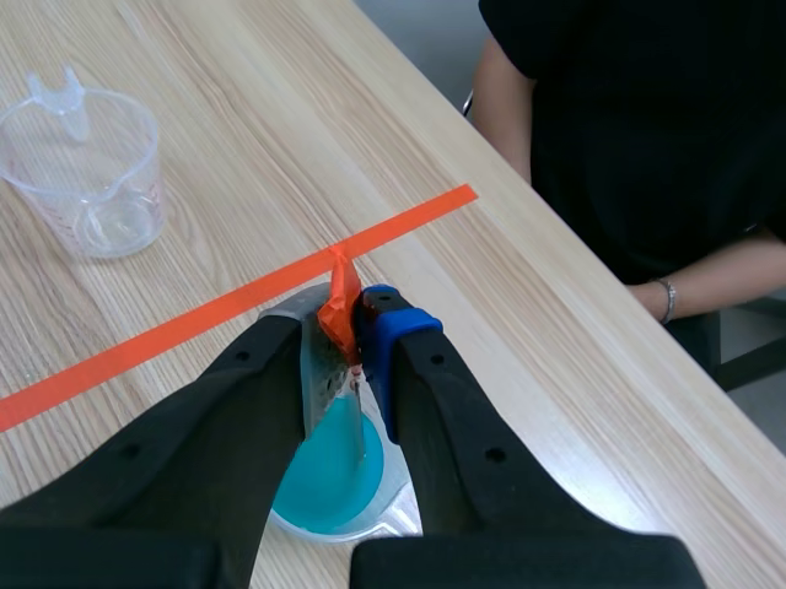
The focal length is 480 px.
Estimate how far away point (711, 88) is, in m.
0.502
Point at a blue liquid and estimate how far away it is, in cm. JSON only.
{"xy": [326, 487], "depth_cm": 28.3}
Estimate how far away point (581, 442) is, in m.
0.376
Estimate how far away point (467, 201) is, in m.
0.469
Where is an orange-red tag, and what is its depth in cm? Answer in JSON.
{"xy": [334, 315], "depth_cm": 11.1}
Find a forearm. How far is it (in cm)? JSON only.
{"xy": [500, 88], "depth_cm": 63.8}
